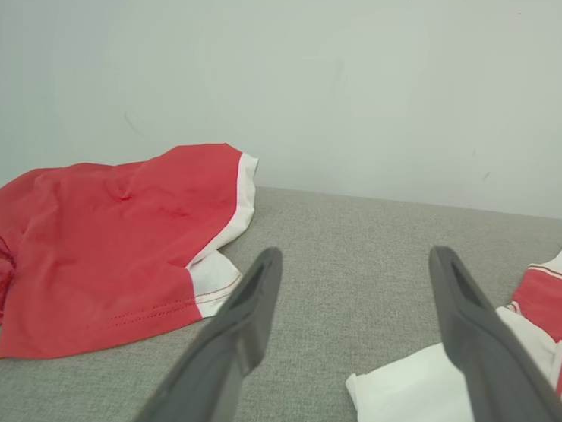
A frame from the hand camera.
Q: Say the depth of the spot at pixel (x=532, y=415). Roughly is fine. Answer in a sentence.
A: In camera coordinates, the spot at pixel (x=532, y=415) has a depth of 5 cm.
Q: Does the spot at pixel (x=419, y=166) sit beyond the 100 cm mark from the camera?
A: no
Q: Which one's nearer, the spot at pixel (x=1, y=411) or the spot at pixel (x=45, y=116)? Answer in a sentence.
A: When the spot at pixel (x=1, y=411) and the spot at pixel (x=45, y=116) are compared by distance to the camera, the closer is the spot at pixel (x=1, y=411).
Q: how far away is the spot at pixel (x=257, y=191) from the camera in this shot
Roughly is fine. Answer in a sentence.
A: The spot at pixel (x=257, y=191) has a depth from the camera of 46 cm.
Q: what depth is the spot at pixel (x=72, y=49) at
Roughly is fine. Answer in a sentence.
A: The spot at pixel (x=72, y=49) is at a depth of 60 cm.
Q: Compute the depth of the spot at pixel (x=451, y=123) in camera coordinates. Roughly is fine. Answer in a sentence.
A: In this image, the depth of the spot at pixel (x=451, y=123) is roughly 55 cm.
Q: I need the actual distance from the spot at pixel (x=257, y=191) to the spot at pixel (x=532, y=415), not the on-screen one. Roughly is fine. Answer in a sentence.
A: distance from the spot at pixel (x=257, y=191) to the spot at pixel (x=532, y=415) is roughly 42 cm
